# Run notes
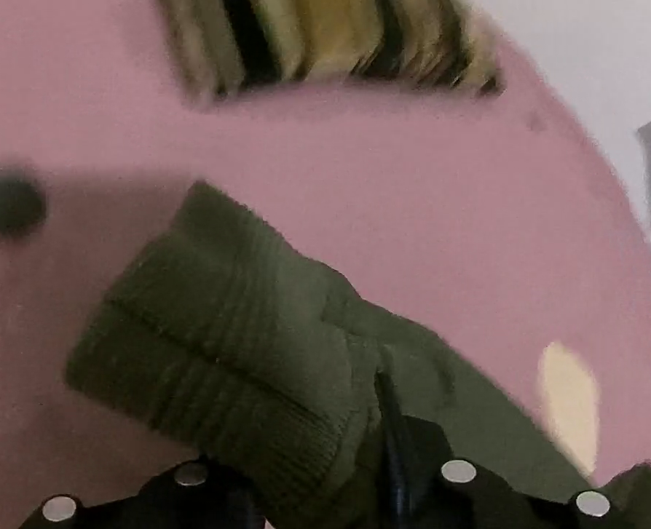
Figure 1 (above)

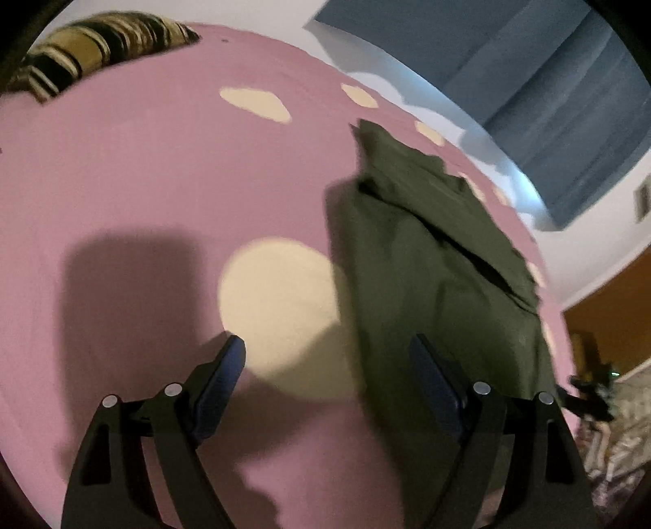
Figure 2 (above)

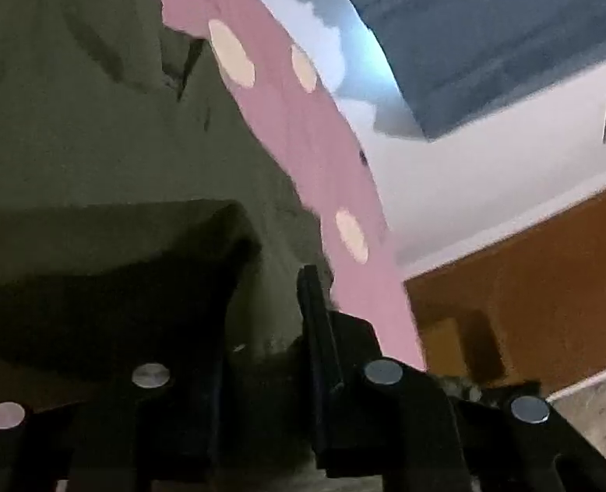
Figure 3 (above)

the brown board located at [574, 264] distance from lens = 2.212 m.
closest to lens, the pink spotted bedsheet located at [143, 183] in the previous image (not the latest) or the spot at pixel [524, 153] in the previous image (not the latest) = The pink spotted bedsheet located at [143, 183] in the previous image (not the latest).
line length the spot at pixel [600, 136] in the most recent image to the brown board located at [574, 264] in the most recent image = 0.692 m.
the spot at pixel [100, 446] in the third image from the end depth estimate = 0.113 m.
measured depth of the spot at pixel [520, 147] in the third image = 1.757 m.
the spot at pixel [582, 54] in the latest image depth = 1.158 m.
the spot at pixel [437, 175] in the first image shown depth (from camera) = 0.297 m.
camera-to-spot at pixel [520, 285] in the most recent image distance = 2.322 m.
